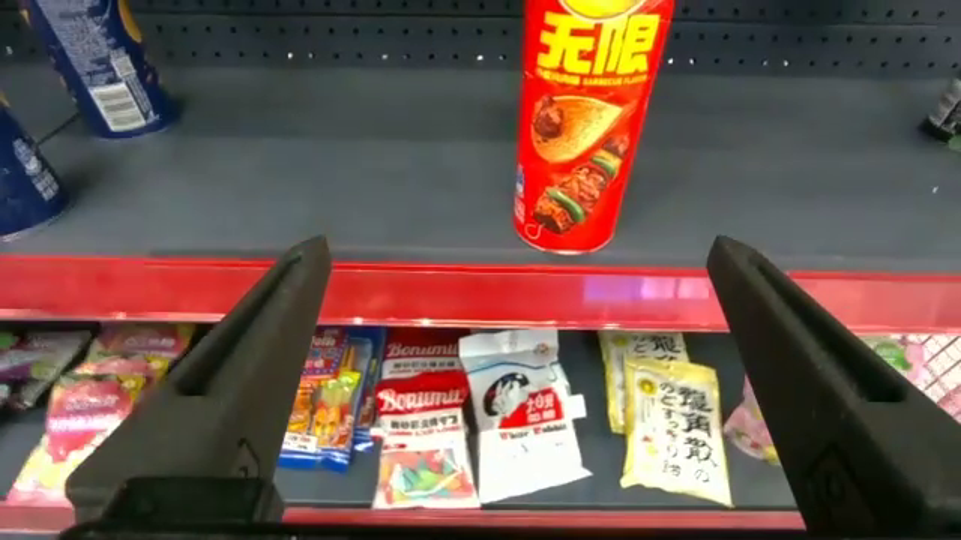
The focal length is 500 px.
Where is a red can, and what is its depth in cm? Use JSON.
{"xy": [595, 39], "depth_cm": 21.4}
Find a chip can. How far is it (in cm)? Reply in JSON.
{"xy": [87, 30], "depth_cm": 33.6}
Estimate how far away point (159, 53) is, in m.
0.497
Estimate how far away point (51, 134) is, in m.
0.411
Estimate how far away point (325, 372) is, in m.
0.666
